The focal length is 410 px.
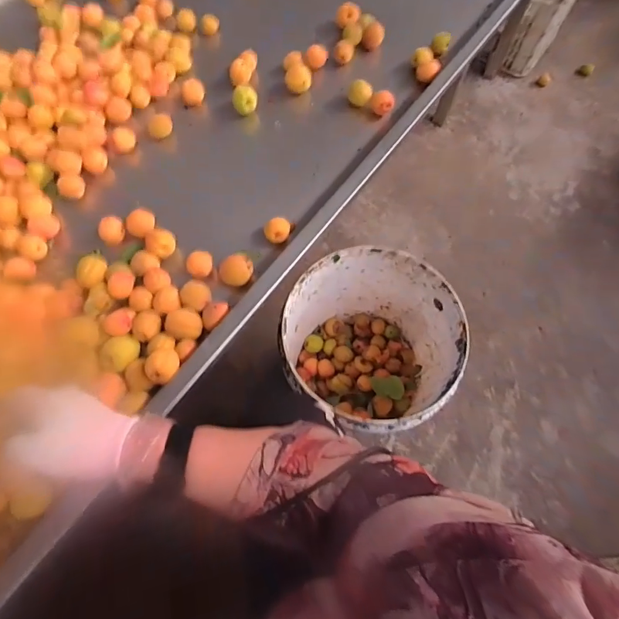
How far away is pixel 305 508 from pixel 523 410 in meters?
0.727

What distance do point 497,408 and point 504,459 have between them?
0.356ft

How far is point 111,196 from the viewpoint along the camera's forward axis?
695 mm

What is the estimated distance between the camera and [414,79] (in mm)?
803

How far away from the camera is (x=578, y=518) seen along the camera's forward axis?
2.828 feet

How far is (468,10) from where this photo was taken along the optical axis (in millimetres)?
1031

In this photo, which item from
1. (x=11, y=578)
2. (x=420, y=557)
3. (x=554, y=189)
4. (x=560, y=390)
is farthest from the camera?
(x=554, y=189)

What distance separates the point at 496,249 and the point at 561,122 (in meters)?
0.425

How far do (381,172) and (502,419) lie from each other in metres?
0.766

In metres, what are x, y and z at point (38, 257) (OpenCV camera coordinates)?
(-0.420, -0.081, 0.631)

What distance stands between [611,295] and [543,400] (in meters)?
0.319

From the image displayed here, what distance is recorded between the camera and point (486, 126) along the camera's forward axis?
1.263 meters

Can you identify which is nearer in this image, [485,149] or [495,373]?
[495,373]

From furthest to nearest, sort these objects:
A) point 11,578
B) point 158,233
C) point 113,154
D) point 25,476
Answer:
point 113,154, point 158,233, point 25,476, point 11,578

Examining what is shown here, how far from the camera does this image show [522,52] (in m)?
1.327

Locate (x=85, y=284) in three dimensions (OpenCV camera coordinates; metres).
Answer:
(-0.323, -0.037, 0.589)

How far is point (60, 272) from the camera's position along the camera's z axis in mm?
634

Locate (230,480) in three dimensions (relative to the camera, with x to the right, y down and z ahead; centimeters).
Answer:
(-7.1, 15.4, 36.6)

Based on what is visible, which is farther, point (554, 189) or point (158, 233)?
point (554, 189)

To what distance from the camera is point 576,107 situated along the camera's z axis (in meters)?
1.288

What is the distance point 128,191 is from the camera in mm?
704

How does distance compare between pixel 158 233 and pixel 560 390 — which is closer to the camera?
pixel 158 233

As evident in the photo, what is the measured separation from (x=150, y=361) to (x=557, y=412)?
895mm
